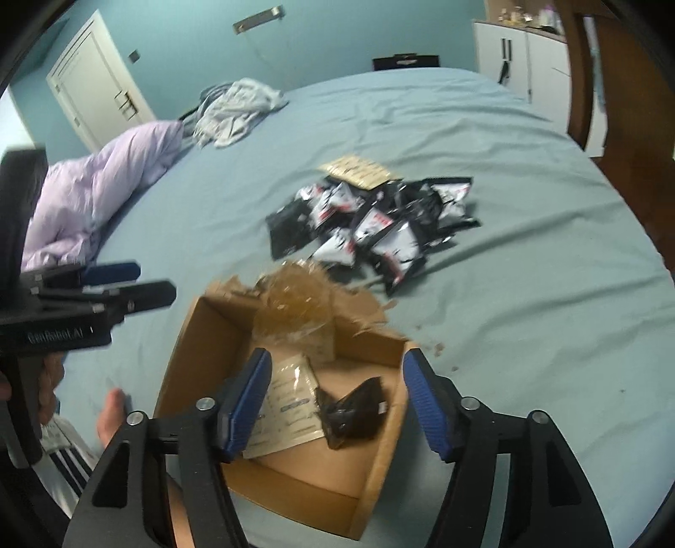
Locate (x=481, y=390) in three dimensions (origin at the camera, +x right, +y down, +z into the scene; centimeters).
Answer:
(11.1, 7.6, 17.1)

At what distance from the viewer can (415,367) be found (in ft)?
0.327

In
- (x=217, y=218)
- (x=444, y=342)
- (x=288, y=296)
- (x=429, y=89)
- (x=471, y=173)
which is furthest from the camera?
(x=429, y=89)

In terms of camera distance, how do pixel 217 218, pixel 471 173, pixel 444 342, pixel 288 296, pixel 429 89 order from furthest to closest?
pixel 429 89
pixel 217 218
pixel 471 173
pixel 444 342
pixel 288 296

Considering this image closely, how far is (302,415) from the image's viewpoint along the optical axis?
0.620 ft

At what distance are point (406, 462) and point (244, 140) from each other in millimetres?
666

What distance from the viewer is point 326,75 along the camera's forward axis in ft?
3.793

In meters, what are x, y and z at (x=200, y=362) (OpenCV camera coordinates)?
(-0.113, 0.058, 0.191)

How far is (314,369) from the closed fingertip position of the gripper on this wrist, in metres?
0.086

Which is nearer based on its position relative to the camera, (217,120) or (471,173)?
(471,173)

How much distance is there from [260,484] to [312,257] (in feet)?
0.670

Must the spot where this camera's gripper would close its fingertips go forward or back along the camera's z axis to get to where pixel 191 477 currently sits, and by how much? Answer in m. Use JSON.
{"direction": "back", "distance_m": 0.085}

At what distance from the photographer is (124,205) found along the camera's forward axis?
0.609 m

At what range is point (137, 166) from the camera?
0.519 meters

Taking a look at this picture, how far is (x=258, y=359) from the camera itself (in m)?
0.100

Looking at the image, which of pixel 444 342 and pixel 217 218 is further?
pixel 217 218

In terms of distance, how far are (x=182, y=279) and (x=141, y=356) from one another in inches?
4.75

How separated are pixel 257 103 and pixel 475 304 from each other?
2.301 feet

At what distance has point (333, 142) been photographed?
40.1 cm

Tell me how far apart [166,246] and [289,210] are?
0.253 meters

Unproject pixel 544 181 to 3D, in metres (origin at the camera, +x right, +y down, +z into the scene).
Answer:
(0.281, -0.150, 0.253)

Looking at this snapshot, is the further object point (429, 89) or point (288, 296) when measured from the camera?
point (429, 89)

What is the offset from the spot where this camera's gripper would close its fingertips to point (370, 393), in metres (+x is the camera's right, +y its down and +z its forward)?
(0.021, 0.032, 0.038)

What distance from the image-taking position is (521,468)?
51 mm

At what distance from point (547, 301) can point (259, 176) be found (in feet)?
1.443

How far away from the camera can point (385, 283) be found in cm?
23.4

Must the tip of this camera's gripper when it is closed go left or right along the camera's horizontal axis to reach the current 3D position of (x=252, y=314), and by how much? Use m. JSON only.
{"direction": "left", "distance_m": 0.063}
